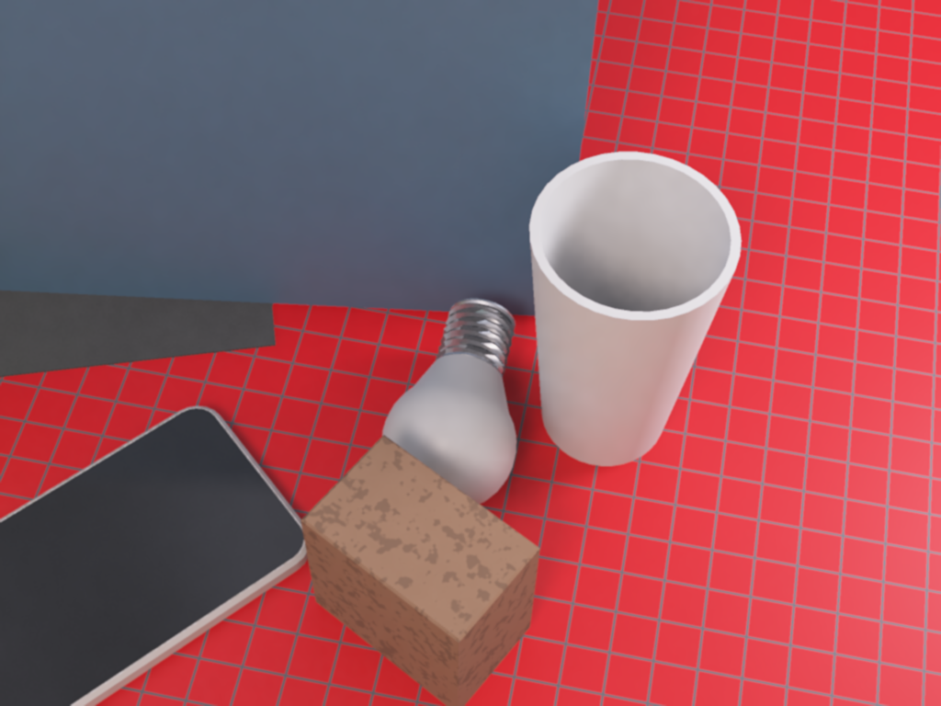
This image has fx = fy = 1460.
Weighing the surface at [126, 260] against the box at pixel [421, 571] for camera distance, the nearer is the box at pixel [421, 571].
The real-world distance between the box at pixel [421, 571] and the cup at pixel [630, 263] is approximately 5.5 in.
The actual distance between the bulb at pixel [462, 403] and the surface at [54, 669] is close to 6.4 in.
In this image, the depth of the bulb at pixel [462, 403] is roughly 19.6 in.
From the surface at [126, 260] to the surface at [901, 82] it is 13.5 in.
